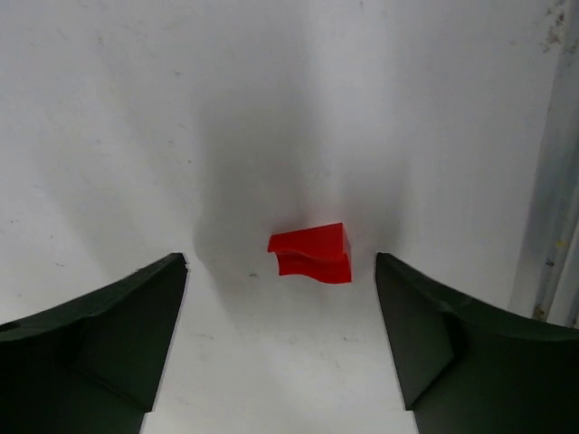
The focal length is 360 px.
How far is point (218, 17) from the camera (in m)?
0.100
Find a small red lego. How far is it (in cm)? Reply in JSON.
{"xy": [314, 252], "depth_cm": 13.5}
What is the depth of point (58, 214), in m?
0.155
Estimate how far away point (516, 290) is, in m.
0.155
